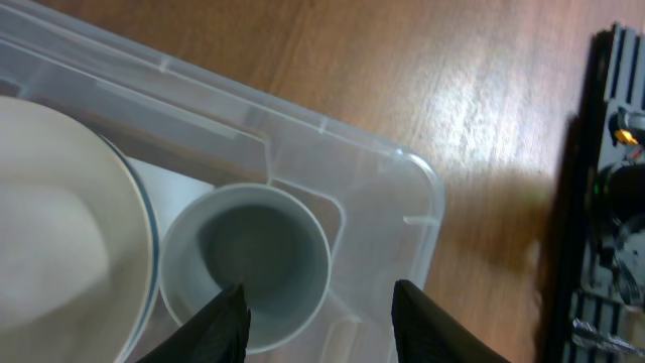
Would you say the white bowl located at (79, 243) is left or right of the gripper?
left

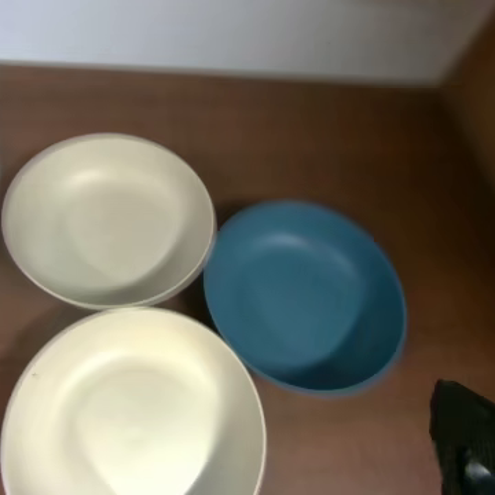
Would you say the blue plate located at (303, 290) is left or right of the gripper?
right

